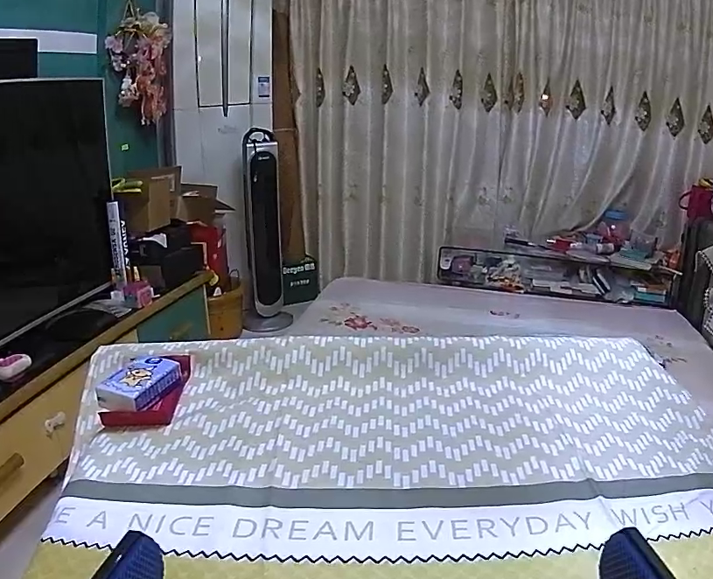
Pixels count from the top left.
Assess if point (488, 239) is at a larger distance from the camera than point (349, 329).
Yes.
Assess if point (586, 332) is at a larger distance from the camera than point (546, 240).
No.
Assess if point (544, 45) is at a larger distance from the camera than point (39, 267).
Yes.
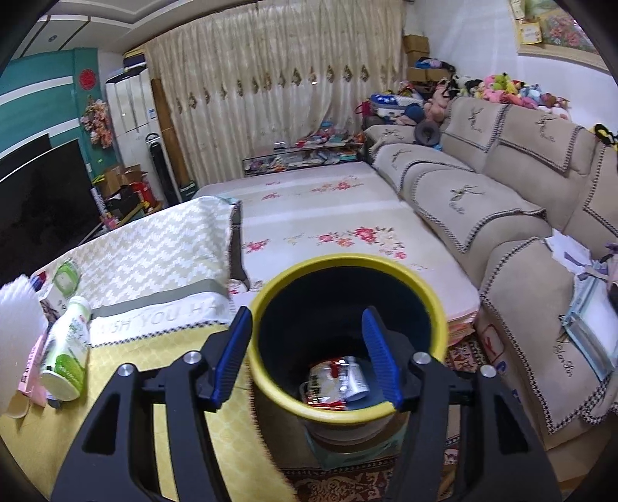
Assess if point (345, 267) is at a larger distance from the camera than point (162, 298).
Yes.
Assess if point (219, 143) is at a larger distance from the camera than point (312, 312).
Yes.
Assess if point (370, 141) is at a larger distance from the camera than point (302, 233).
Yes.
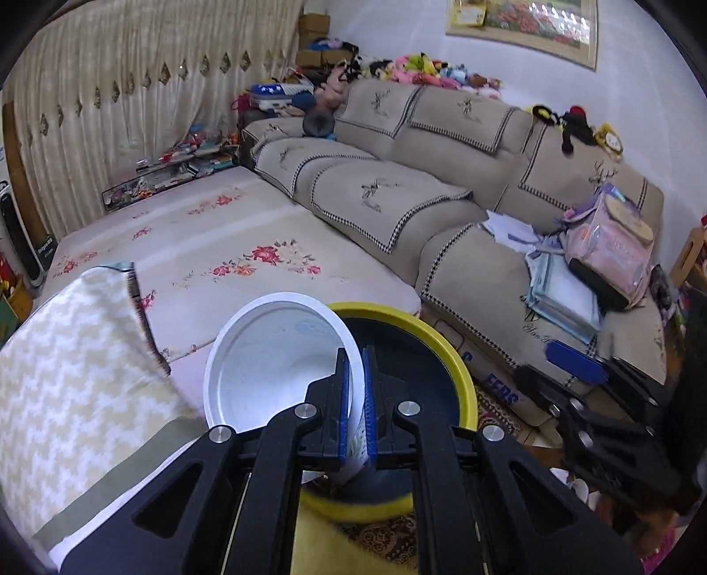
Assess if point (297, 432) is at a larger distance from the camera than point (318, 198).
No.
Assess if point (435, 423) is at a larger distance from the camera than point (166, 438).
No.
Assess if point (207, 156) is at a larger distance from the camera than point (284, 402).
Yes.
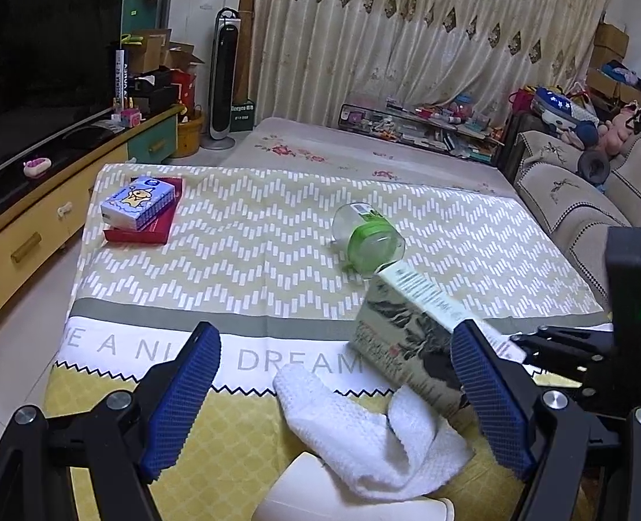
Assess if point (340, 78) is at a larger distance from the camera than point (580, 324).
Yes.
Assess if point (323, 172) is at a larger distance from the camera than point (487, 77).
No.
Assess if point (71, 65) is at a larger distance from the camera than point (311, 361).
Yes.
